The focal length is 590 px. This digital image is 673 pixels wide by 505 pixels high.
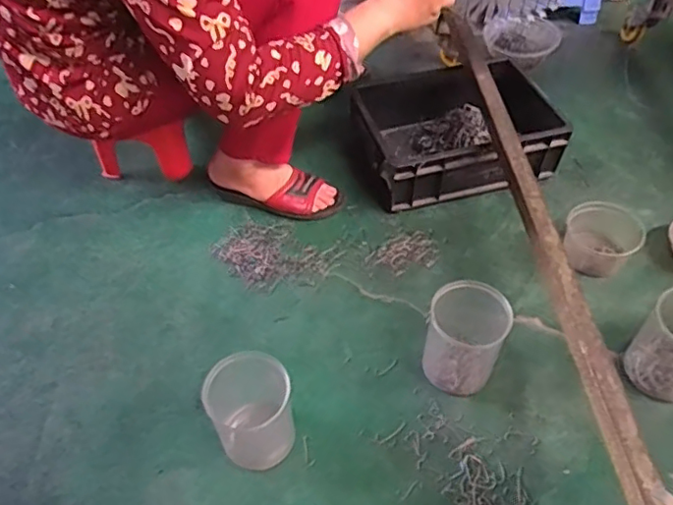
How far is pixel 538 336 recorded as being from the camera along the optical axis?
88.6 centimetres

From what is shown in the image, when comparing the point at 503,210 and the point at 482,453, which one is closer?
the point at 482,453

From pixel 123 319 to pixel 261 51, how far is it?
46.5 centimetres

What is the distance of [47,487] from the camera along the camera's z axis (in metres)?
0.741

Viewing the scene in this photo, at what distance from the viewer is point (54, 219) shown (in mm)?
1056

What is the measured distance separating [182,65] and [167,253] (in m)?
0.376

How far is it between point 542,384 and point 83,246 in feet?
2.542

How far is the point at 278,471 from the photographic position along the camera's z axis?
0.760m

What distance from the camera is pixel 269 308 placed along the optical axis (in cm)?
93.1

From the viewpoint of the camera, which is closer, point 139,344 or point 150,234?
point 139,344

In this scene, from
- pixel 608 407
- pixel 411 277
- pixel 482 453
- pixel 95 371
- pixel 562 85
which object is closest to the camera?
pixel 608 407

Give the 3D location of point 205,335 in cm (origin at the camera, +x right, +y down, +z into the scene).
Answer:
(-20.3, 13.0, 90.3)

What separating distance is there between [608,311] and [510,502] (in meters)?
0.352

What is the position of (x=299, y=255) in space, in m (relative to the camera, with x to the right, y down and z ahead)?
(-0.063, 0.007, 0.989)

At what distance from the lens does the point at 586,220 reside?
3.185 feet

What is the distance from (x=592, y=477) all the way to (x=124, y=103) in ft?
2.648

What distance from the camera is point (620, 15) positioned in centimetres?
151.8

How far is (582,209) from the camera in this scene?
3.171 ft

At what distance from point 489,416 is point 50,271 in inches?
29.03

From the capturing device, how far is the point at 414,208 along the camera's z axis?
105.9 centimetres

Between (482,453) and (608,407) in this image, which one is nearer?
(608,407)

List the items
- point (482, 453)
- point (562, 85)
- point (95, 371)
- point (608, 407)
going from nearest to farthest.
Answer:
point (608, 407) < point (482, 453) < point (95, 371) < point (562, 85)

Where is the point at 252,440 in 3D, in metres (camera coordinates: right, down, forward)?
(-0.110, 0.245, 0.752)
